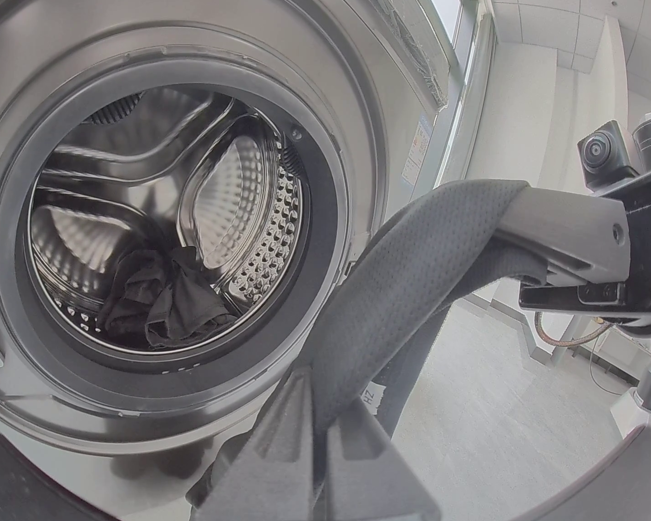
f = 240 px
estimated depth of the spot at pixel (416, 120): 0.287 m
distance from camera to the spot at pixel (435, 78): 0.263 m
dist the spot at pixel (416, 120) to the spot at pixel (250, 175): 0.349 m
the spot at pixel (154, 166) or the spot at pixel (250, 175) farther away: The spot at pixel (250, 175)
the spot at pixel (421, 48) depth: 0.217 m
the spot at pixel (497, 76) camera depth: 1.611 m
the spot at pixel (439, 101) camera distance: 0.303 m
